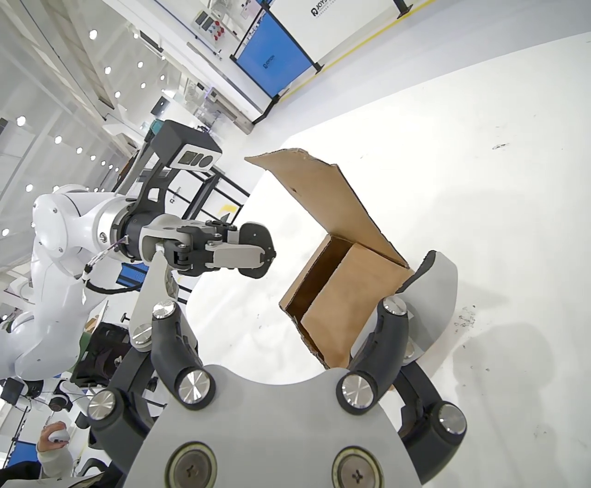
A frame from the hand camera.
Depth to the spot at <446, 65>, please. I need it in feet. No need to be exact. Answer: It's roughly 4 feet from the lens.
If I'm looking through this camera, how far away is the spot at <166, 87>, in feet? No need to be exact. Answer: Its depth is about 14 feet.
Check whether the distance from the camera to the spot at <147, 344> exceeds 0.1 feet. Yes or no? Answer: Yes
The spot at <120, 46> closer than 24 feet to the lens? Yes or no? Answer: Yes
For this image, determine the depth of the spot at <219, 28>. I need it in feet. No need to be exact. Answer: The spot at <219, 28> sits about 11 feet away.
Which of the two, the spot at <453, 16> or the spot at <470, 124>, is further from the camera? Answer: the spot at <453, 16>
How far is the spot at <470, 124> located from the spot at <147, 344>, in feet? No need to be exact. Answer: 1 foot
Between the spot at <453, 16> and the spot at <166, 87>, how far is it, in feet? No need to be exact. Answer: roughly 16 feet
